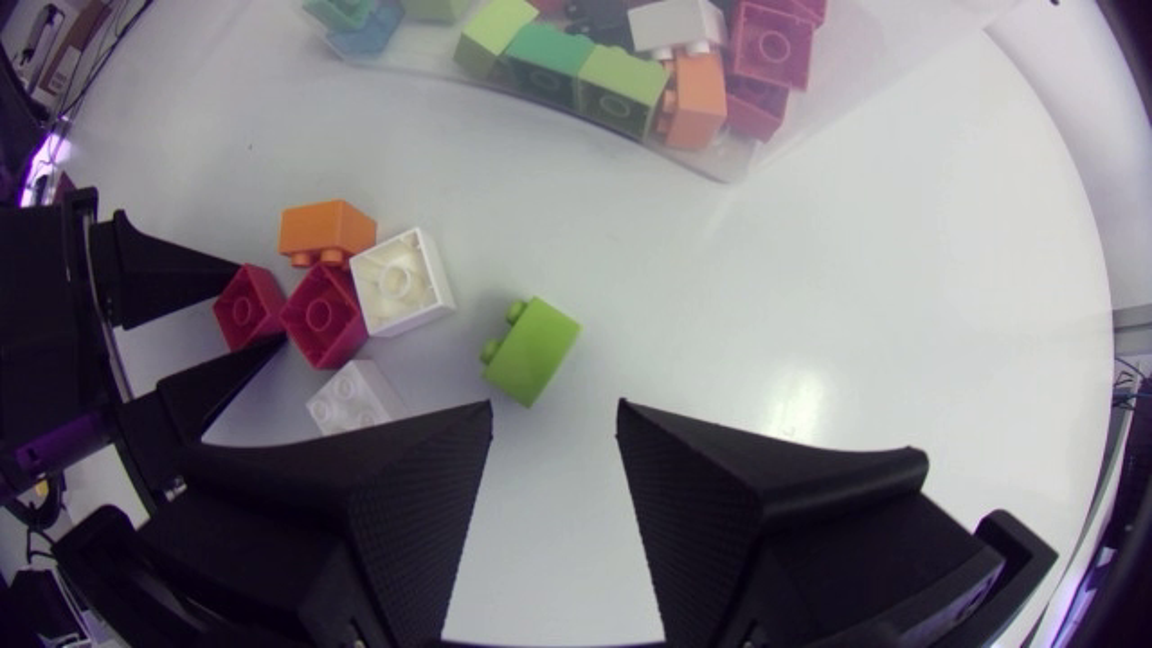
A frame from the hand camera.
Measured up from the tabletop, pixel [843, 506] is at 4.3 inches.
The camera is 6.3 inches above the tabletop.
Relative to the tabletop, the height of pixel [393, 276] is 0.8 inches.
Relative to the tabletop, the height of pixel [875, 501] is 4.3 inches.
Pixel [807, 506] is 4.3 inches above the tabletop.
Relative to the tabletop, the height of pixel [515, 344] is 1.3 inches.
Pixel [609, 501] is 0.0 inches above the tabletop.
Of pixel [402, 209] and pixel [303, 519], pixel [402, 209] is lower.
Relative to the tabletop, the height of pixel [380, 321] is 0.9 inches.
